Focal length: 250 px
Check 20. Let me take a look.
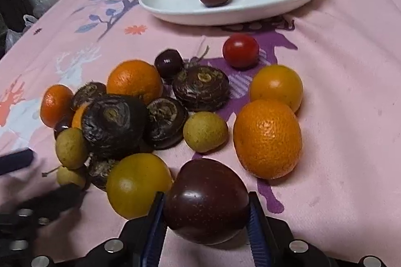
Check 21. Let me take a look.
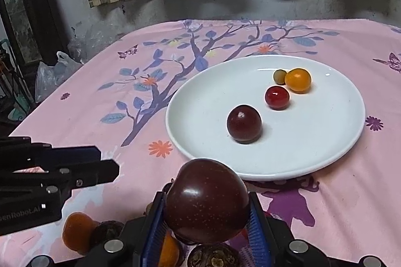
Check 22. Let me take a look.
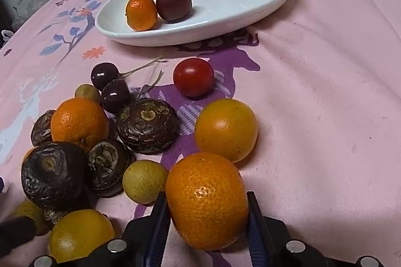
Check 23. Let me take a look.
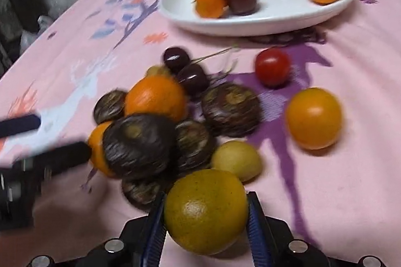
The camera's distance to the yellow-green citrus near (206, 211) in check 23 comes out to 10.0 cm.
